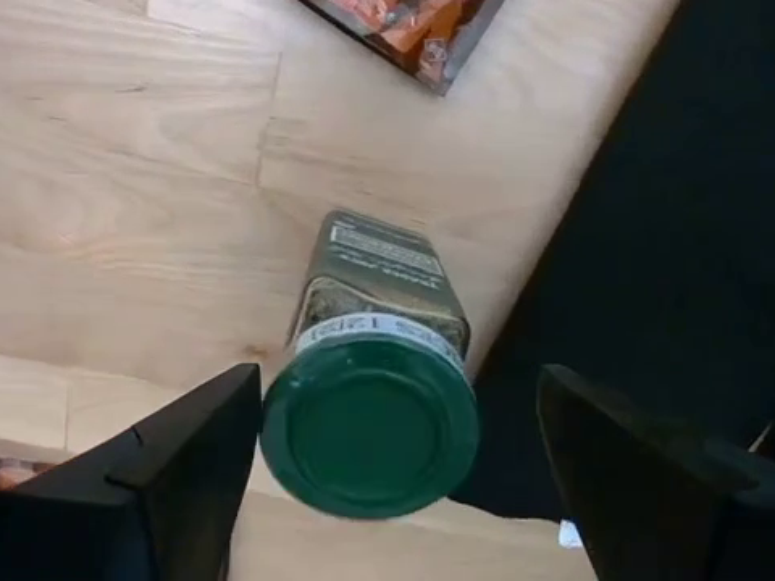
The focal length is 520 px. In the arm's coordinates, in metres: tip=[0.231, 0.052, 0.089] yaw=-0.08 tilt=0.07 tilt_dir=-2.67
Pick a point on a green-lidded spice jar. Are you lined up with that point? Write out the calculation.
Green-lidded spice jar: pixel (370, 433)
Going straight down, the gripper lands at: (400, 381)
Offset right in the image ≈ -0.006 m
Offset up in the image ≈ -0.007 m
Image right, in the arm's axes = (cos(yaw), sin(yaw)) = (cos(-0.08), sin(-0.08)) = (0.997, -0.080)
Image up, in the arm's axes = (-sin(yaw), cos(yaw)) = (0.080, 0.997)
Move = offset right * image right + offset up * image up = -0.006 * (0.997, -0.080) + (-0.007) * (0.080, 0.997) = (-0.007, -0.006) m
Goal = tip + move = (0.231, 0.052) + (-0.007, -0.006) = (0.224, 0.046) m
Length of the move = sqrt((-0.007)^2 + (-0.006)^2) = 0.009 m
Lined up (within 0.02 m)? 0.009 < 0.02, so yes
